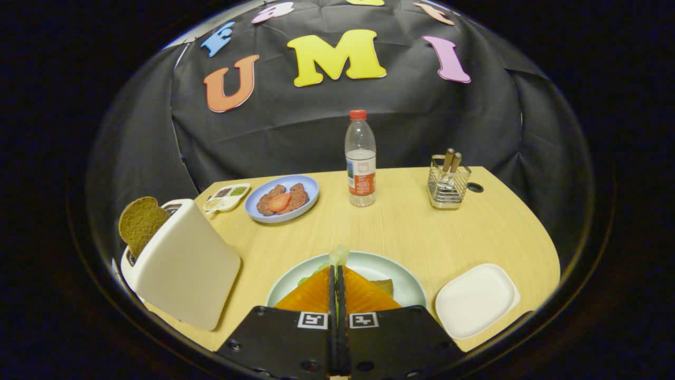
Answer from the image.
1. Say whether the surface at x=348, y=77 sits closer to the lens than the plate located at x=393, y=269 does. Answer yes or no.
no
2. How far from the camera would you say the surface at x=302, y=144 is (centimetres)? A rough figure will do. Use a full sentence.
Relative to the camera, the surface at x=302, y=144 sits at a depth of 64 centimetres.
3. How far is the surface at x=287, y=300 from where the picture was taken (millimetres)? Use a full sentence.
The estimated depth of the surface at x=287, y=300 from the camera is 80 millimetres.
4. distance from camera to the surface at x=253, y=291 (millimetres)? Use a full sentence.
The camera sees the surface at x=253, y=291 at a depth of 202 millimetres.
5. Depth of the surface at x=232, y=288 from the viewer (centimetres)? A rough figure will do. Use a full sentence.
The depth of the surface at x=232, y=288 is 20 centimetres.
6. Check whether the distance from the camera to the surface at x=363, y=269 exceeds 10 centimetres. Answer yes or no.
yes
